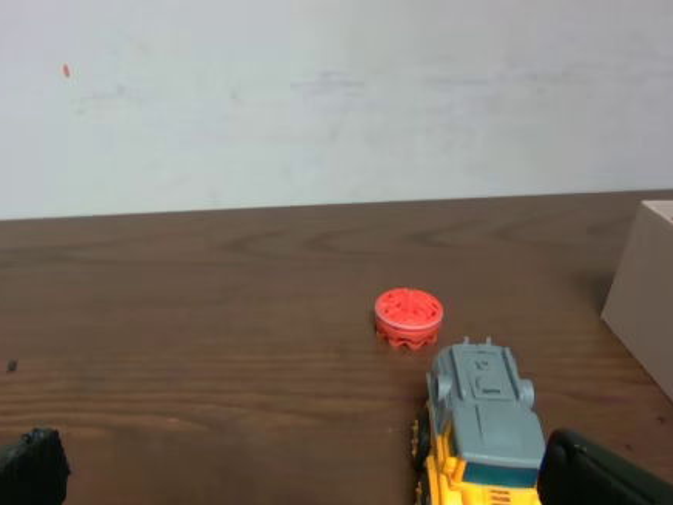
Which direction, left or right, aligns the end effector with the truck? Right
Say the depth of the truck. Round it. 23cm
